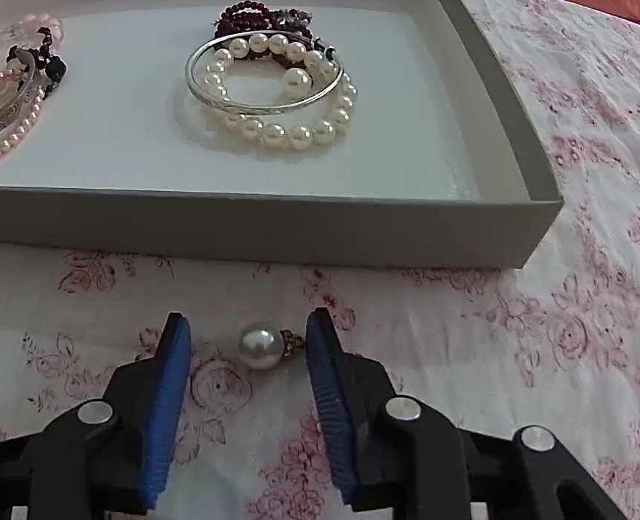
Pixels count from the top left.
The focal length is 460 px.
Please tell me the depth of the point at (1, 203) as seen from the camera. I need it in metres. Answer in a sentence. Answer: The camera is separated from the point at (1, 203) by 0.115 metres.
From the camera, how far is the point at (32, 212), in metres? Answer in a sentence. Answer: Looking through the camera, the point at (32, 212) is about 0.120 metres away.
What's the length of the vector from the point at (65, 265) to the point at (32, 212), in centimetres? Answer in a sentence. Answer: In the real scene, the point at (65, 265) and the point at (32, 212) are separated by 2.5 centimetres, point to point.
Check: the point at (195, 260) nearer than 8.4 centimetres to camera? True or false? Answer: False
